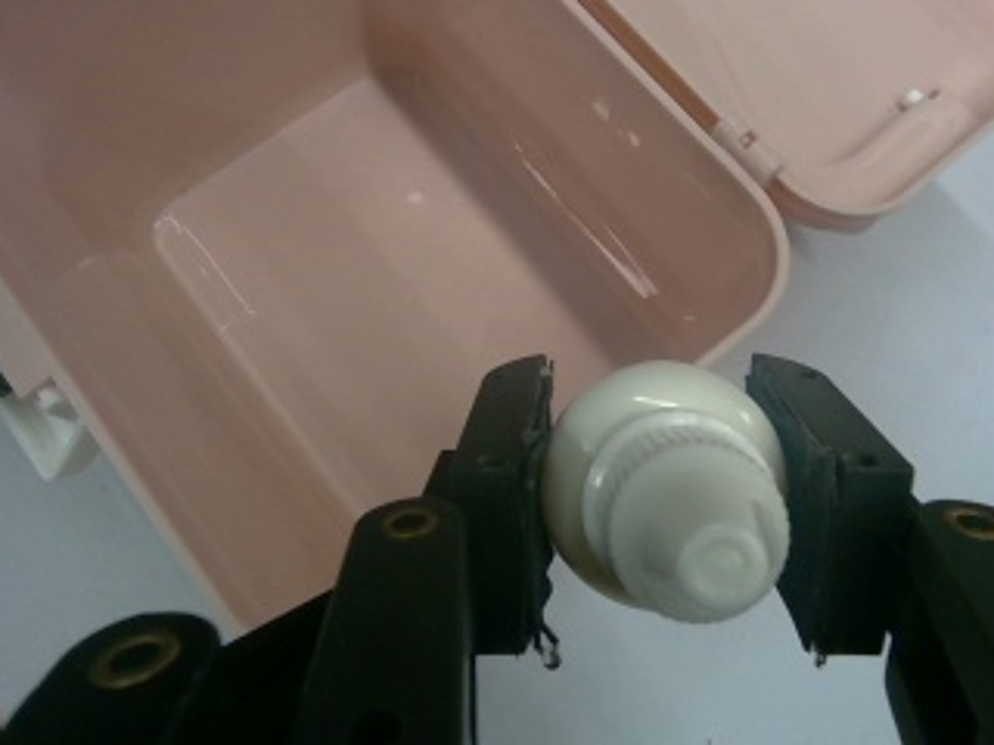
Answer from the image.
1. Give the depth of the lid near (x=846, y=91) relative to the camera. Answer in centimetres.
22.0 centimetres
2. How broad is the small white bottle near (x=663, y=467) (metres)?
0.028 metres
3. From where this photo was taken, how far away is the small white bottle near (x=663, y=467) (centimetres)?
7.4 centimetres
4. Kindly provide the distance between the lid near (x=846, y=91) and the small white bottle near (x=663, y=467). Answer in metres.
0.193 metres
